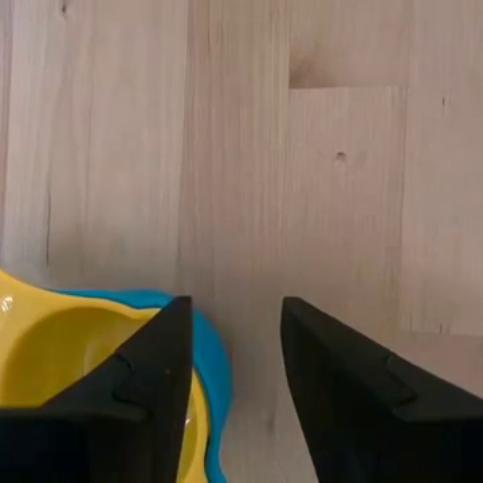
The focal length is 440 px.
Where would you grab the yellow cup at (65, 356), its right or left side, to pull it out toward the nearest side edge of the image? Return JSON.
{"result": "left"}
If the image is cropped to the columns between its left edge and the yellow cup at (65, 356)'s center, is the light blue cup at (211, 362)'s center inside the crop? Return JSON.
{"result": "no"}
